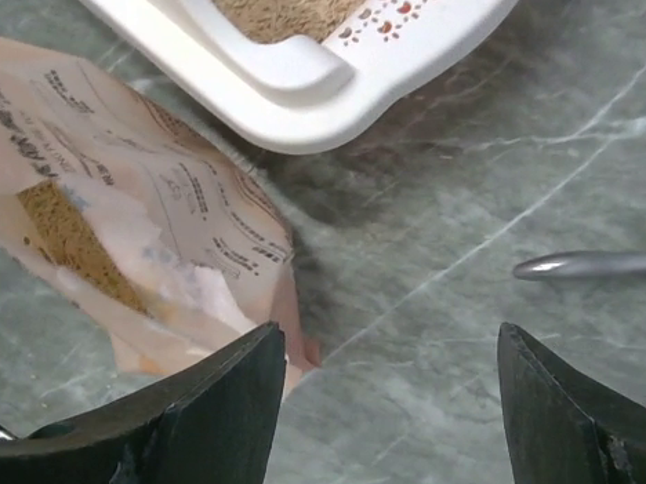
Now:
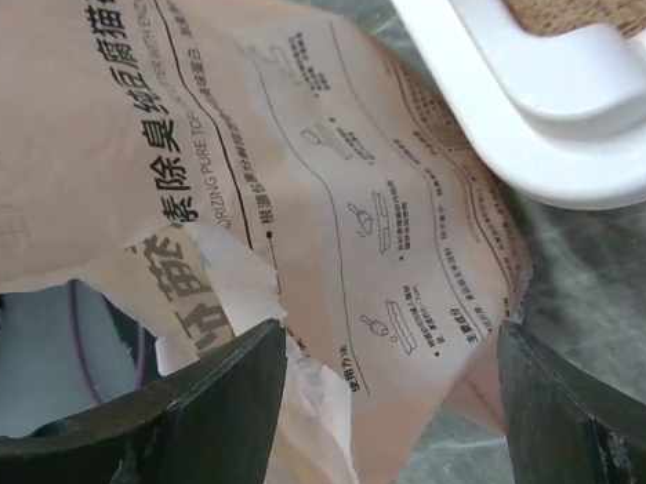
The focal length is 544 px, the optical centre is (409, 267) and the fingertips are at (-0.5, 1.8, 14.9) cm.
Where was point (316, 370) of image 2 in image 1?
[191, 270]
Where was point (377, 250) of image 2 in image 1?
[188, 210]
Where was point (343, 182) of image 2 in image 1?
[148, 162]
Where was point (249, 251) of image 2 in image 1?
[119, 194]
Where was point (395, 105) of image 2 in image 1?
[150, 123]
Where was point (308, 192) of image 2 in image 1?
[129, 165]
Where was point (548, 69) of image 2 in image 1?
[279, 61]
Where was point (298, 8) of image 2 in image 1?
[44, 52]
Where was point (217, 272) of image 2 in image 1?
[96, 210]
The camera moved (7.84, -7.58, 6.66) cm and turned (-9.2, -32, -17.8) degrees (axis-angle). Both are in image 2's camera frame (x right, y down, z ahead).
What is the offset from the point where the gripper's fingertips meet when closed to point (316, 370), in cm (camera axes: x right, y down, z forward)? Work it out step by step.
Match in image 1: (191, 270)
Lens distortion: small
Corrected for the turn = (191, 270) rotated by (9.2, 32, 17.8) degrees = (524, 166)
Shift in x = 524 − 316 = 208 px
Pixels from centre = 524 − 409 = 115 px
Depth = (focal length × move right − pixels from centre × move ahead) / shift = (544 × 7.84 − 115 × 6.66) / 208 = (4264.96 − 765.9) / 208 = 3499.06 / 208 = 16.8 cm
Right of the camera = (x − centre x) × depth / focal length = (316 − 409) × 16.8 / 544 = -2.9 cm
Down from the camera = (y − centre y) × depth / focal length = (370 − 267) × 16.8 / 544 = 3.2 cm
From the fingertips = (right, down, depth) − fingertips = (-2.9, 3.2, 16.8) − (-0.5, 1.8, 14.9) = (-2.4, 1.4, 1.9) cm
If I closed now, would that point be between the fingertips? no
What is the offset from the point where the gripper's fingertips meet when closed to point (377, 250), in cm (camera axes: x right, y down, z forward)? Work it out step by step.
Match in image 1: (188, 210)
Lens distortion: small
Corrected for the turn = (188, 210) rotated by (9.2, 32, 17.8) degrees = (539, 107)
Shift in x = 539 − 377 = 162 px
Pixels from centre = 539 − 409 = 130 px
Depth = (focal length × move right − pixels from centre × move ahead) / shift = (544 × 7.84 − 130 × 6.66) / 162 = (4264.96 − 865.8) / 162 = 3399.16 / 162 = 21.0 cm
Right of the camera = (x − centre x) × depth / focal length = (377 − 409) × 21.0 / 544 = -1.2 cm
Down from the camera = (y − centre y) × depth / focal length = (250 − 267) × 21.0 / 544 = -0.7 cm
From the fingertips = (right, down, depth) − fingertips = (-1.2, -0.7, 21.0) − (-0.5, 1.8, 14.9) = (-0.7, -2.5, 6.1) cm
If I closed now, would that point be between the fingertips? no
